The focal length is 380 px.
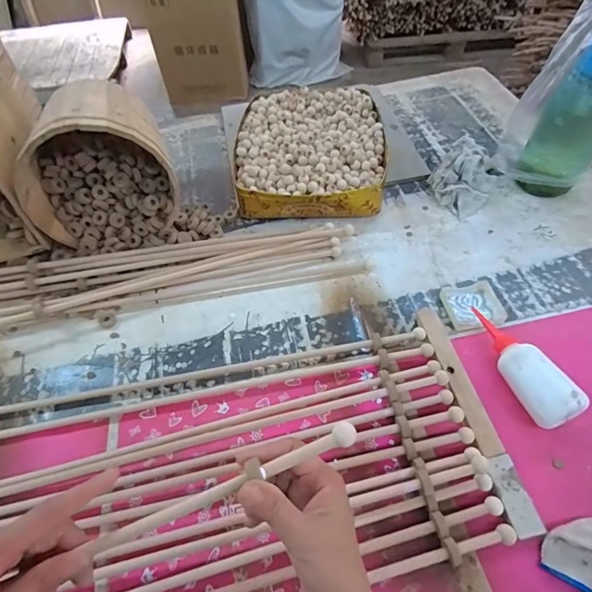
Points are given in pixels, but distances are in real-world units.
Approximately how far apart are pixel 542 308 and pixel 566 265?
10.6 cm

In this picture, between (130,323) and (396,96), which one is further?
(396,96)

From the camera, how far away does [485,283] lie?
591 mm

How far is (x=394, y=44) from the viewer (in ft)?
7.208

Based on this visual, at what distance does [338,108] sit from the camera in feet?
2.710

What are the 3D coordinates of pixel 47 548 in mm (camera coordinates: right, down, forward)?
(-183, 186, 280)

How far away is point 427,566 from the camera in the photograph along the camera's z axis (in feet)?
1.302

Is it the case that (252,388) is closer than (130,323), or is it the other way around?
(252,388)

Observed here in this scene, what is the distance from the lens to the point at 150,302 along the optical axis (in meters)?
0.623

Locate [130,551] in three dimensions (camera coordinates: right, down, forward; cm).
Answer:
(-18.1, 27.9, 41.5)

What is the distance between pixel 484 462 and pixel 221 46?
6.938 feet

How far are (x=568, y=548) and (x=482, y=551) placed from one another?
8.7 cm

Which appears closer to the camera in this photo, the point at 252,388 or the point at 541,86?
the point at 252,388

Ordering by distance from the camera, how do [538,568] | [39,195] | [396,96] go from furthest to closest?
[396,96] → [39,195] → [538,568]

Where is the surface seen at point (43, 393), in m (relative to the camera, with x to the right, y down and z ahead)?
(-0.358, 0.138, 0.539)

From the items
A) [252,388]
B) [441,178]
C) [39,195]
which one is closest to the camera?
[252,388]

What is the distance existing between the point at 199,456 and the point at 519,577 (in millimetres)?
371

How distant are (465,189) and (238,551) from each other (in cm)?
66.4

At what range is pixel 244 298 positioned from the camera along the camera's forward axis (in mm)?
620

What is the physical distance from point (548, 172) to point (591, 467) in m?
0.478

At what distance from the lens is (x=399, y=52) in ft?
7.318

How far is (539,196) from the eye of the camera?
711 mm

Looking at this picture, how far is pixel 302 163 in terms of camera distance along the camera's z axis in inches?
27.93
